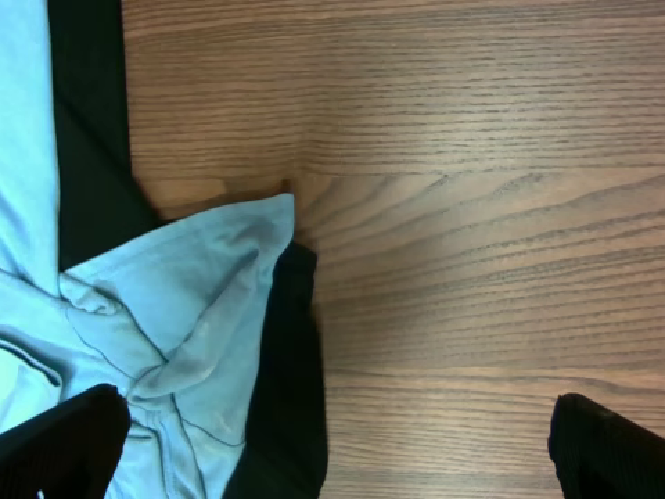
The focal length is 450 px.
Question: Looking at this photo, what's the depth of the point at (654, 139) in millimeters? Tell me briefly.
Answer: Approximately 247 mm.

Question: Looking at this photo, what's the depth of the point at (524, 172) in millimeters? Tell me briefly.
Answer: Approximately 257 mm.

Question: Looking at this photo, what's the depth of the point at (230, 355) in millimeters? Tell me briefly.
Answer: Approximately 272 mm.

Question: Looking at this photo, what's the depth of the point at (112, 381) in millimeters? Tell me briefly.
Answer: Approximately 286 mm.

Question: Looking at this photo, what's the depth of the point at (365, 344) in millimeters? Tell me briefly.
Answer: Approximately 283 mm.

Question: Looking at this photo, what's the depth of the point at (39, 458) in millimeters? Tell me briefly.
Answer: Approximately 70 mm.

Question: How far into the scene is the point at (150, 167), counting from the camera in millimeters? Tell me briefly.
Answer: Estimated at 279 mm.

Question: What's the spatial distance between the point at (524, 172) and the point at (112, 381) in millimeters? Tell me briefly.
Answer: Straight line: 282 mm.

